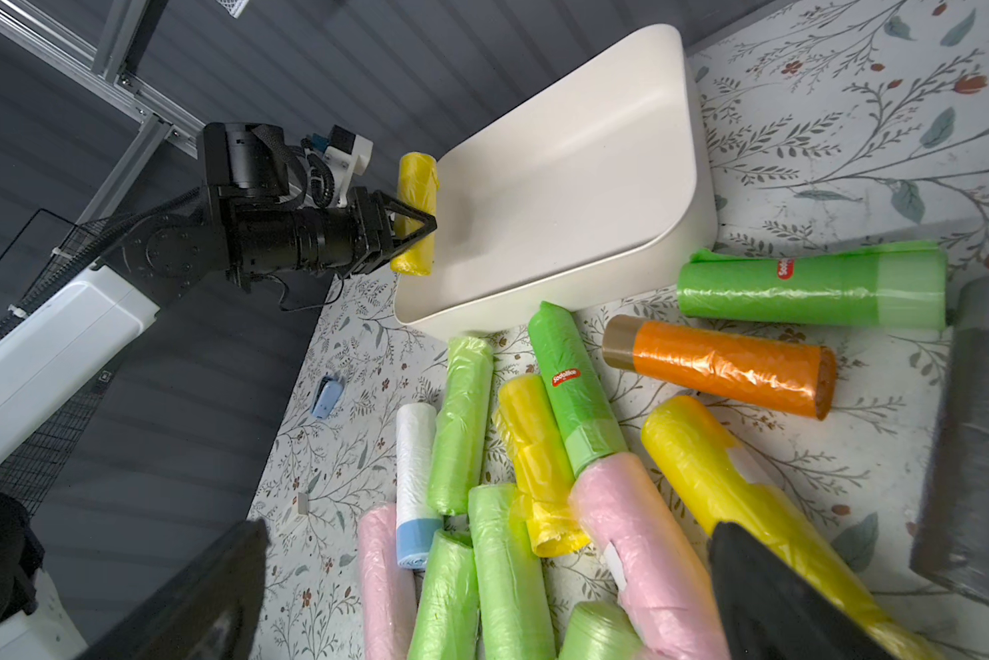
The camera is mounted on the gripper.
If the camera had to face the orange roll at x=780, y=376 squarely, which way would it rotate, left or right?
Right

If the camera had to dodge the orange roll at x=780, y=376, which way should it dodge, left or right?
Left

